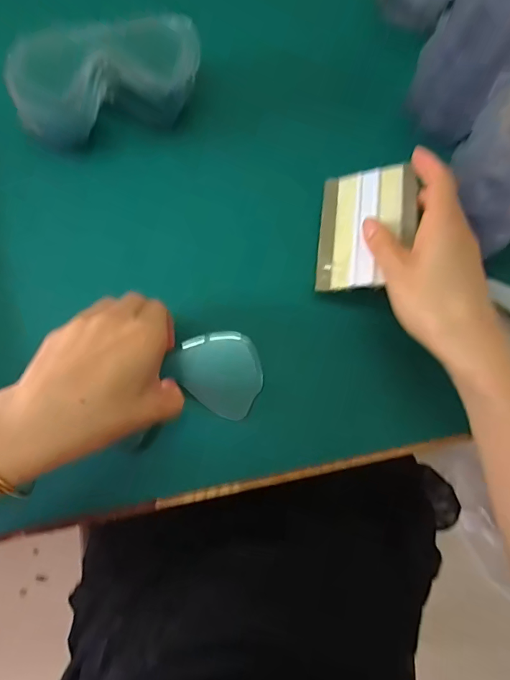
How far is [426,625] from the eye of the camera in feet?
2.115

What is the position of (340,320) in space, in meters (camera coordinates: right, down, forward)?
(0.073, -0.017, 0.361)

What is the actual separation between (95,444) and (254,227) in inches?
13.72

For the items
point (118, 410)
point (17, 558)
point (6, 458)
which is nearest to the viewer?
point (6, 458)

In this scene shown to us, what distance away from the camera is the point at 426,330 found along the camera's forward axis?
0.892 ft

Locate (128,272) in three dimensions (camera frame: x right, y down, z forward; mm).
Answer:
(-134, -71, 450)

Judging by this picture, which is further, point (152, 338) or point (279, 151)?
point (279, 151)

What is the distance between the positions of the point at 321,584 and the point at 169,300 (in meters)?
0.344

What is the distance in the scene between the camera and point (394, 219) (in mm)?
324

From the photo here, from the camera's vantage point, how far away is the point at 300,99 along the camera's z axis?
0.489 metres

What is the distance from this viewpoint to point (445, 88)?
351mm

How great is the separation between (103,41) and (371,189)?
0.781 feet

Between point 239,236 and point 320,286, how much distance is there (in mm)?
206

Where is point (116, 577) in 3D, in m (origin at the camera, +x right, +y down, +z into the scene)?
(-0.137, 0.236, 0.421)

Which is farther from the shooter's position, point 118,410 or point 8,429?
point 118,410

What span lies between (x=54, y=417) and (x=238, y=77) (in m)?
0.420

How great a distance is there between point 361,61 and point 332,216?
0.817 ft

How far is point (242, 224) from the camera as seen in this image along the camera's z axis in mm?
511

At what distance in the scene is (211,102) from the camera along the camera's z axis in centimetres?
46.5

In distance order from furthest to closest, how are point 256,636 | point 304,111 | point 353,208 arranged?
1. point 304,111
2. point 256,636
3. point 353,208

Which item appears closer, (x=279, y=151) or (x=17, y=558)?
(x=279, y=151)

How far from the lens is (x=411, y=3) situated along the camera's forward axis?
1.324 ft

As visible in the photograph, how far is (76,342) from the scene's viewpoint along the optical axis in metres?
0.249
